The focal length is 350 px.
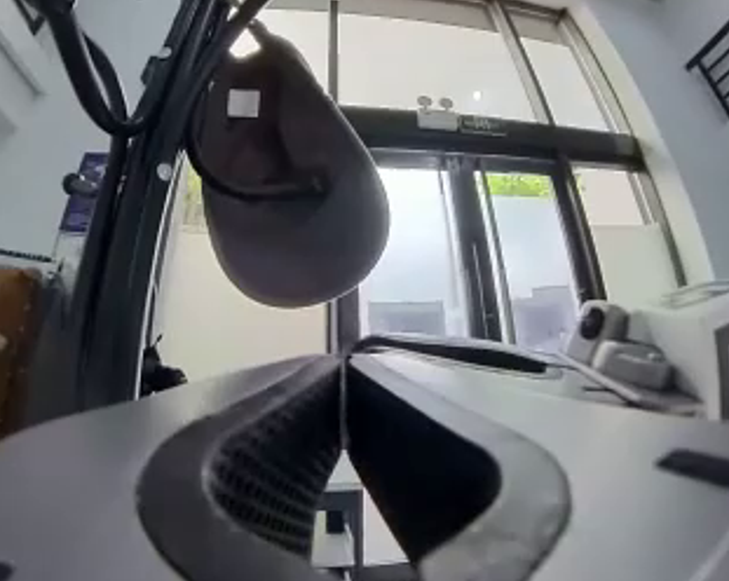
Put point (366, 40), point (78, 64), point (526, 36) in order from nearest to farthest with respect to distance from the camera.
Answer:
point (78, 64) < point (366, 40) < point (526, 36)

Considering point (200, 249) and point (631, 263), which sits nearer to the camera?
point (200, 249)

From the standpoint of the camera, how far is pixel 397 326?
1.964 m

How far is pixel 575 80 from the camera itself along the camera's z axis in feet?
9.012

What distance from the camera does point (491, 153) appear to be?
221.1cm

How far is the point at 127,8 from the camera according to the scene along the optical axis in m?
1.660

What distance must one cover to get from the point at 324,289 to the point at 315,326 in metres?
1.633

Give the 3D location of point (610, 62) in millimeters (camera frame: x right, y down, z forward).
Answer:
(2401, -1954, 2510)

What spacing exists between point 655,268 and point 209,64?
125.49 inches

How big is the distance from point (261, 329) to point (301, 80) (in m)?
1.651

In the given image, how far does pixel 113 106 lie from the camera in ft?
0.646

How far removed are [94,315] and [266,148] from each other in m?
0.207

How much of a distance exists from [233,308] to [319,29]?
223.1cm

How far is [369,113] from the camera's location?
2085 mm

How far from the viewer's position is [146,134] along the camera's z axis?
195 millimetres

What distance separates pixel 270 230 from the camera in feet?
0.871

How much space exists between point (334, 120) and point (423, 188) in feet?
6.452

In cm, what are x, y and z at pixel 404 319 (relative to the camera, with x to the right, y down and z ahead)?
(21.5, 16.1, 197.9)

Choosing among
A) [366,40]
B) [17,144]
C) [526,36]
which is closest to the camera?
[17,144]

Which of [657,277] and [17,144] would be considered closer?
[17,144]

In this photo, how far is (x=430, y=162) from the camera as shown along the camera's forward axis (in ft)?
7.107

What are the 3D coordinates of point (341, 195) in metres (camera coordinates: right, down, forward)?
(-0.018, -0.075, 0.276)

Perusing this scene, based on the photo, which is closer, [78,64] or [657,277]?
[78,64]
